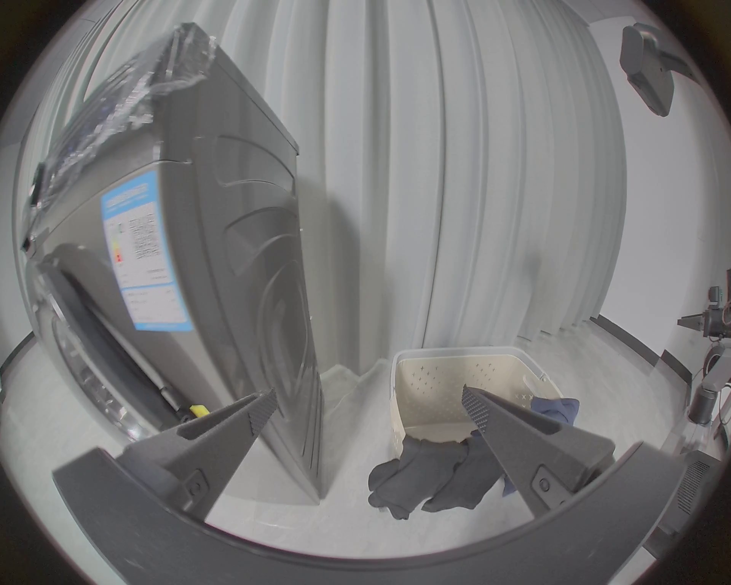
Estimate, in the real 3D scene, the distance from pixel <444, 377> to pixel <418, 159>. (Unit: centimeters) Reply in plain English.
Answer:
Taking depth into account, pixel <444, 377> and pixel <418, 159> are 65.5 cm apart.
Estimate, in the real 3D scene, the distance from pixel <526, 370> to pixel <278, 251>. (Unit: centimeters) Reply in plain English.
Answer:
Taking depth into account, pixel <526, 370> and pixel <278, 251> are 62.8 cm apart.
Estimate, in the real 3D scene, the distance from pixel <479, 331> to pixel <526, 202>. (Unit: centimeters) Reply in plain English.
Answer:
Taking depth into account, pixel <479, 331> and pixel <526, 202> are 62.8 cm apart.
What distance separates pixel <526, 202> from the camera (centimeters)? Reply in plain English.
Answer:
Pixel <526, 202> has a depth from the camera of 66.5 cm.
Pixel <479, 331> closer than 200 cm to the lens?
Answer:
Yep.
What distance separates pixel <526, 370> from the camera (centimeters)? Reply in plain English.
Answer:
In camera coordinates, pixel <526, 370> has a depth of 40.7 cm.
